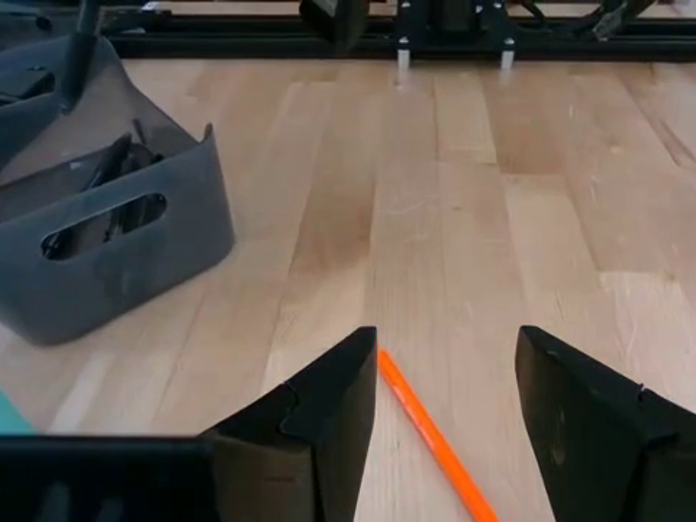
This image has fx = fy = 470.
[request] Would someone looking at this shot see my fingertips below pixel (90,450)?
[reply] no
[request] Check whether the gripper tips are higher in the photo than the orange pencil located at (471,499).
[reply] yes
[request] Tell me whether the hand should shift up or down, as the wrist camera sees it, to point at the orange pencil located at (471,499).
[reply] down
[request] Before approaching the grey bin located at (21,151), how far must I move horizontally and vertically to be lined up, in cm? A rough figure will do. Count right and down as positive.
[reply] (-30, -2)
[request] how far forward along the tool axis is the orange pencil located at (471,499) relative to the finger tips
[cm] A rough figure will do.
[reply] 5
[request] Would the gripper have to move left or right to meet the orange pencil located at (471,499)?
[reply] right
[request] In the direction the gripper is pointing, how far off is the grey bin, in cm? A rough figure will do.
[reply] 26
